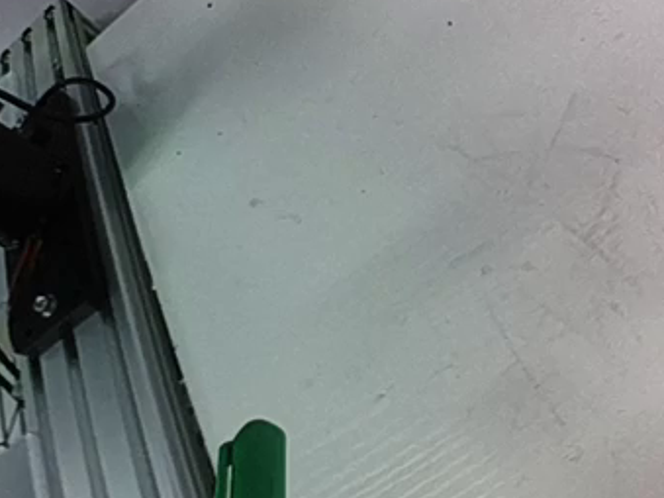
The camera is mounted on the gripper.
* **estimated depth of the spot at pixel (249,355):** 30.3 cm
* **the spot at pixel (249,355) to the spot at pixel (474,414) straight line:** 11.0 cm
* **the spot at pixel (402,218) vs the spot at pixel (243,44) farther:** the spot at pixel (243,44)
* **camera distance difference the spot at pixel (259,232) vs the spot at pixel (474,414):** 9.0 cm
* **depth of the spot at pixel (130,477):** 29.2 cm
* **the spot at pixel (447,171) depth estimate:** 29.2 cm
